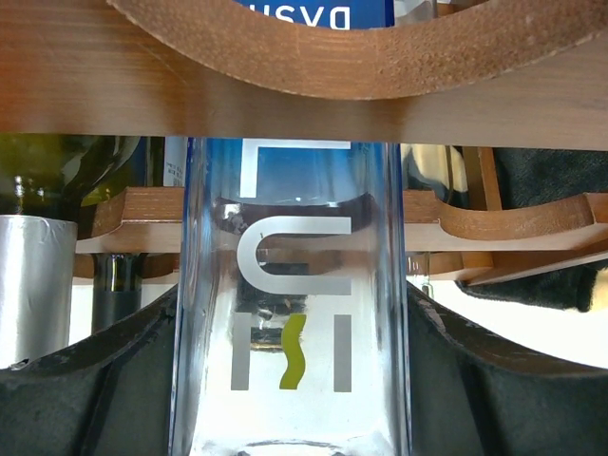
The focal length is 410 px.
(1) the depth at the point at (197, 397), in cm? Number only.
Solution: 9.6
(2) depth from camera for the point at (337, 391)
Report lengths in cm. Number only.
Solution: 9.8
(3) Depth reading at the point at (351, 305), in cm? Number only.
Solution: 10.3
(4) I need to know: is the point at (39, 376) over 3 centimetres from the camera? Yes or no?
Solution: Yes
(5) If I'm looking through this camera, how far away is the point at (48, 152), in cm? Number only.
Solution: 13.7
